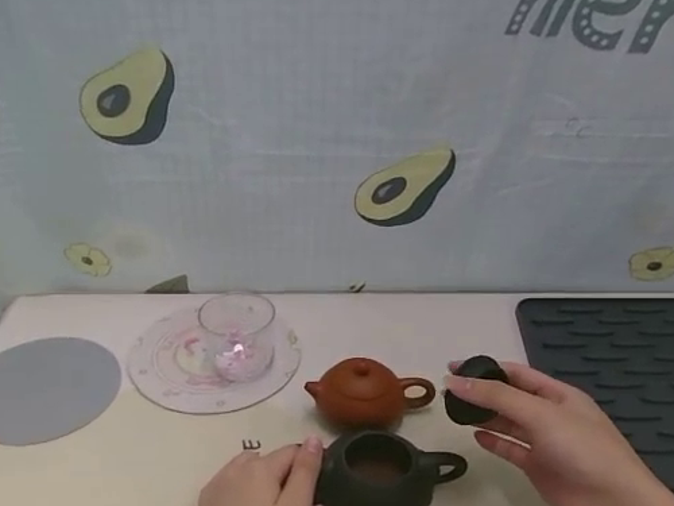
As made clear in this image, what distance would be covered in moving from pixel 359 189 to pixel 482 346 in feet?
0.704

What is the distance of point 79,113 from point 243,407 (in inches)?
13.24

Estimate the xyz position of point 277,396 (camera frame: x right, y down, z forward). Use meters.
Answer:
(-0.057, 0.151, 0.602)

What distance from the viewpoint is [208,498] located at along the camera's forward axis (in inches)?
18.30

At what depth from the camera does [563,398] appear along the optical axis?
0.463m

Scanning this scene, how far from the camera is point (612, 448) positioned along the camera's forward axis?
15.85 inches

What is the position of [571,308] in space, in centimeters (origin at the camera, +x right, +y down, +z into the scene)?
(24.9, 6.8, 73.3)

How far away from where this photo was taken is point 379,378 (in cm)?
56.4

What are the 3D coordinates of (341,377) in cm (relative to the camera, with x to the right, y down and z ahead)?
(0.4, 12.0, 55.8)

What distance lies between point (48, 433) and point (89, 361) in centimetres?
10.4

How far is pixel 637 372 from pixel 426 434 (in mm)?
230

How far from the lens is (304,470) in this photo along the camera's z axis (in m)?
0.474

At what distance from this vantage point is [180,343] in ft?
2.156

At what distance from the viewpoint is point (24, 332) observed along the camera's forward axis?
65.6 cm

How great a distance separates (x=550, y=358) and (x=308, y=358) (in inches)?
9.37

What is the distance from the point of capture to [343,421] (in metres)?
0.550

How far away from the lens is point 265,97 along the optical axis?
0.581 m

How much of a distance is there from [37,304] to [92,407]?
19.5cm
